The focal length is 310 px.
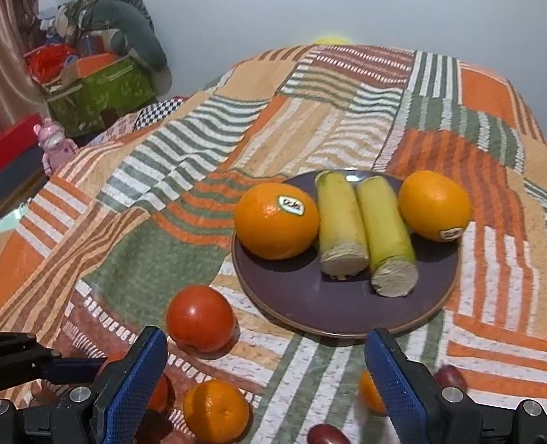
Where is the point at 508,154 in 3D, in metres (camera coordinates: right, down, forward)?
(0.347, -0.111, 0.351)

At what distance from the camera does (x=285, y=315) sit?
0.199 meters

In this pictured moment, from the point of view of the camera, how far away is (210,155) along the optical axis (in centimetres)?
40.5

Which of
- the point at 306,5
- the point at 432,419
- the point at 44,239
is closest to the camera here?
the point at 432,419

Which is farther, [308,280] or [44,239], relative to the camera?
[44,239]

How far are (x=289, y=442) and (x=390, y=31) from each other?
137.1 cm

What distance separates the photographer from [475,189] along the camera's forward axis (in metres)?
0.290

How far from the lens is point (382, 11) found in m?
0.983

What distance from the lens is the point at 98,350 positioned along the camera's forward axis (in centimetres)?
18.9

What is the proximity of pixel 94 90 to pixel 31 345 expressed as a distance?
141.7 cm

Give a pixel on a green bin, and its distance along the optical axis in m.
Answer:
[100, 85], 1.193 m

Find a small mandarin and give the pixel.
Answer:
(370,393)

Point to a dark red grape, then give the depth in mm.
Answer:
(328, 442), 128 mm

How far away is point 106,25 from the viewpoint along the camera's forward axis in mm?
1149

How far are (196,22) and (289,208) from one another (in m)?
1.478

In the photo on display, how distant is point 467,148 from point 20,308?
57.8 centimetres

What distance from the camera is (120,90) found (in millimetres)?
1308

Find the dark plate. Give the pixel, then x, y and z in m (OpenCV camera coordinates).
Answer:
[323, 308], at (0.036, 0.061, 0.210)

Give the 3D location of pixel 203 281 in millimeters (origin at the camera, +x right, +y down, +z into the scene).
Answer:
(-58, 49, 247)

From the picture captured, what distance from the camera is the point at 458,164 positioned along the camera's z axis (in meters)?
0.345

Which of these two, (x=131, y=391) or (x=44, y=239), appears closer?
(x=131, y=391)
